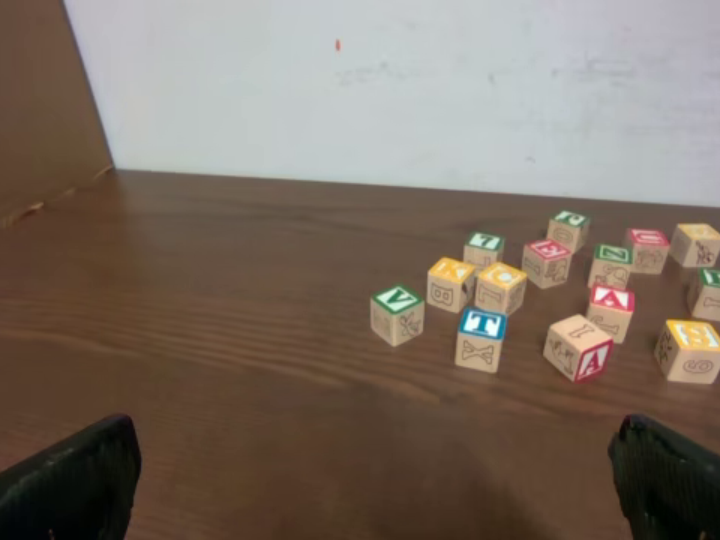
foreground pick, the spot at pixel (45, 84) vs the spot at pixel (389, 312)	The spot at pixel (389, 312).
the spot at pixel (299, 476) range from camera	27.5 centimetres.
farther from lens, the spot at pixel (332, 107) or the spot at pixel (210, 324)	The spot at pixel (332, 107).
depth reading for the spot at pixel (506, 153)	57.6 centimetres.
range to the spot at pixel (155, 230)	54.3 centimetres.
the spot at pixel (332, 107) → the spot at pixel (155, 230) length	25.3 centimetres.
